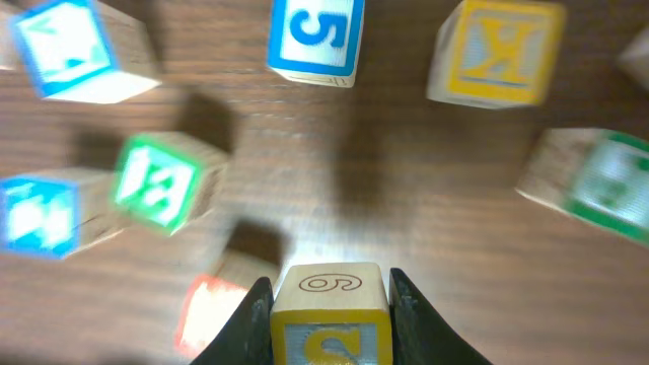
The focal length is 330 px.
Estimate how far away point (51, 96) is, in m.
0.12
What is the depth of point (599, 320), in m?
0.15
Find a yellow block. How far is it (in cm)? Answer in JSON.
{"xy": [510, 30], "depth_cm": 10.4}
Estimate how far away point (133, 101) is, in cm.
15.4
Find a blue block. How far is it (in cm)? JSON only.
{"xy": [39, 201], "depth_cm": 13.3}
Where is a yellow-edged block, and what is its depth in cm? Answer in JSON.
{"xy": [330, 315], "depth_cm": 7.7}
